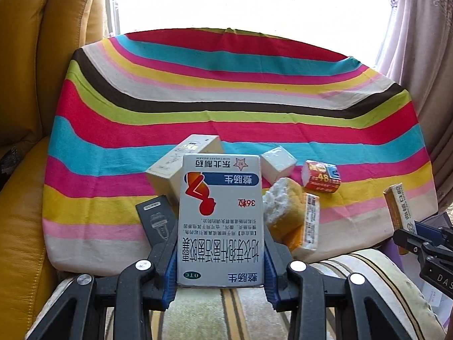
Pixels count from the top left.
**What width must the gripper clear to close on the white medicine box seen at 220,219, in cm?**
Somewhere near 4.0 cm.

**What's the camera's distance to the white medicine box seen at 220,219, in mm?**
It's about 93 mm away.

